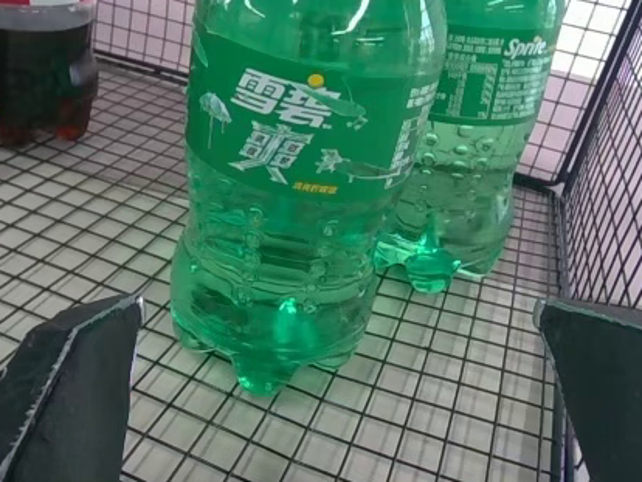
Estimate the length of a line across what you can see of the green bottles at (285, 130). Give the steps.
True size ≈ 6.4 cm
Endpoints: (186, 122), (420, 142)
Apparent size = √((420 − 186)² + (142 − 122)²) = 235 px
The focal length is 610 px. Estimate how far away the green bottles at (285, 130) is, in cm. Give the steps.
Distance from the camera = focal length × true size / apparent size = 610 × 6.4 / 235 = 16.6 cm
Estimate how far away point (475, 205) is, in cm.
24.4
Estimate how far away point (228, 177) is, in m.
0.164
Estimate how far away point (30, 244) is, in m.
0.246
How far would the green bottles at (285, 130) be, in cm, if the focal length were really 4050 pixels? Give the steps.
Distance from the camera = focal length × true size / apparent size = 4050 × 6.4 / 235 = 110.3 cm
